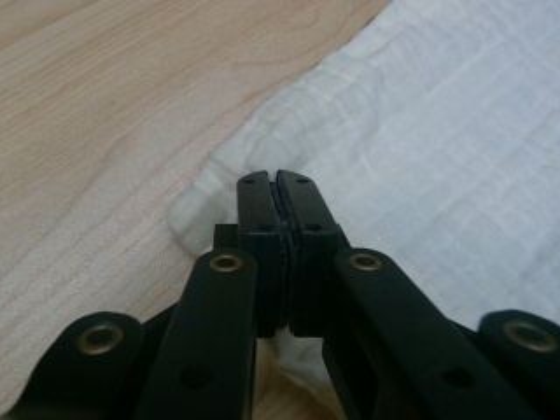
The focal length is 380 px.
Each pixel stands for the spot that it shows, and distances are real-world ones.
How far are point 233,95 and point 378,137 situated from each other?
0.168ft

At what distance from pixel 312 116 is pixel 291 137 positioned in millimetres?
11

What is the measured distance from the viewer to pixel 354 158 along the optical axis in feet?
0.416

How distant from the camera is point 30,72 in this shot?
121mm

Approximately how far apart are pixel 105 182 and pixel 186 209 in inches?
1.06

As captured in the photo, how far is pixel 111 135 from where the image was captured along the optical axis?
0.386ft

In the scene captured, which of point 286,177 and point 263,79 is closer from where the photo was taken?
point 286,177

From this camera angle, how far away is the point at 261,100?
13.0cm

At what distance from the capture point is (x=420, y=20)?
151 mm

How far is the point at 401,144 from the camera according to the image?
131 millimetres

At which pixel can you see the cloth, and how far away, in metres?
(468, 132), 0.137 metres

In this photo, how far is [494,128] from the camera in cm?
13.9

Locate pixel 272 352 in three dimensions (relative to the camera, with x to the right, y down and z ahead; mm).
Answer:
(-2, 34, 91)

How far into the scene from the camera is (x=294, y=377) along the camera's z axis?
0.091 m

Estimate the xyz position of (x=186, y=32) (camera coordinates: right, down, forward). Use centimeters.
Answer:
(-3.4, -6.4, 13.5)

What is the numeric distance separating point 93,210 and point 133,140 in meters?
0.026
